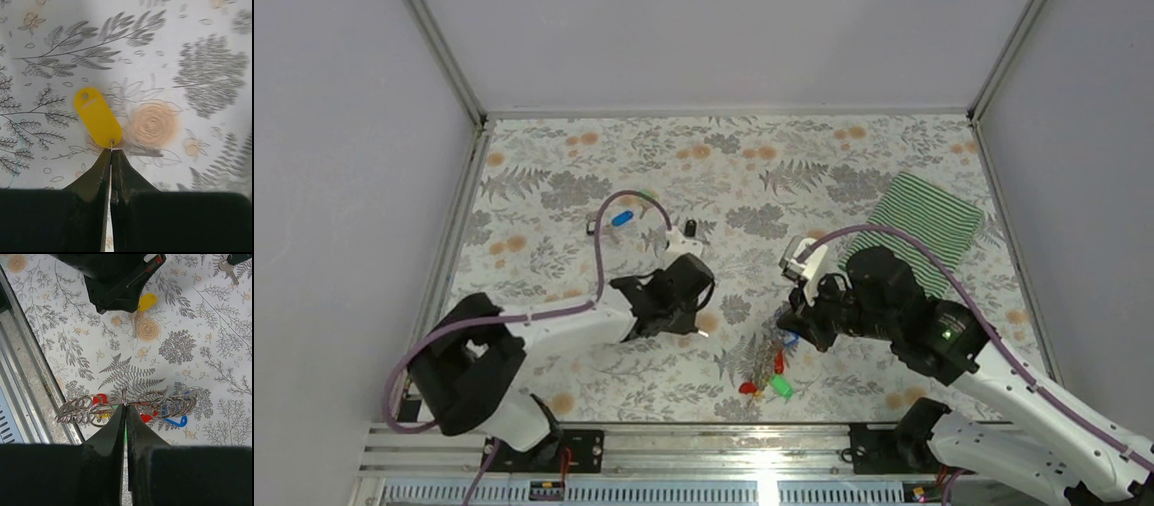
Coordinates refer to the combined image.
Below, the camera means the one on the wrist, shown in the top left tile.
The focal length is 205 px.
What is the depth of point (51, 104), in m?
0.156
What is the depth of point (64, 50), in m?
0.146
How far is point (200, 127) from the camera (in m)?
0.171
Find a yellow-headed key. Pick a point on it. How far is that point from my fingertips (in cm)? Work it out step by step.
Where the fingertips would meet: pixel (110, 154), depth ≈ 14.9 cm
Yellow-headed key: pixel (98, 116), depth ≈ 15.7 cm
Ahead = object depth - fingertip depth = 15.7 - 14.9 = 0.8 cm
Right of the fingertips ≈ -1.0 cm
Down from the fingertips ≈ -2.8 cm
Distance = sqrt(ahead^2 + right^2 + down^2) = sqrt(0.8^2 + (-1.0)^2 + (-2.8)^2) = 3.1 cm
